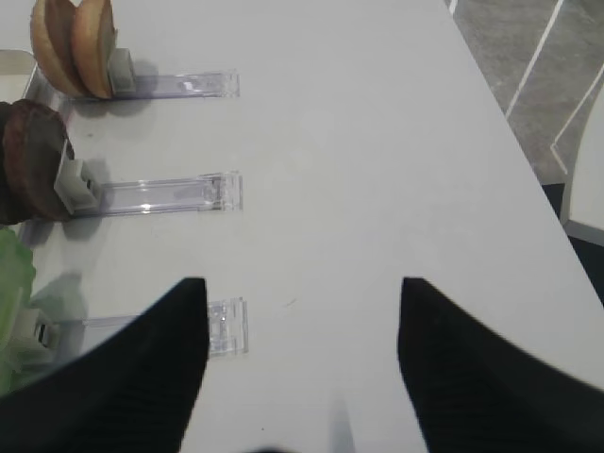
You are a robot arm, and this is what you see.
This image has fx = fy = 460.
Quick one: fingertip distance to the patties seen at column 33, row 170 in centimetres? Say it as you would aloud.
twenty-eight centimetres
